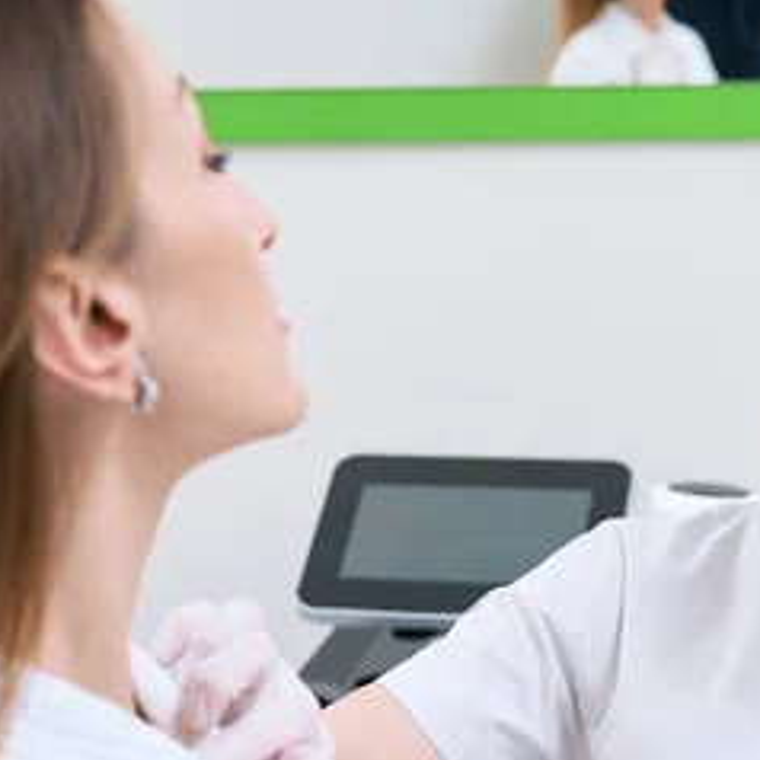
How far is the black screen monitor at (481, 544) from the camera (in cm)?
152.2
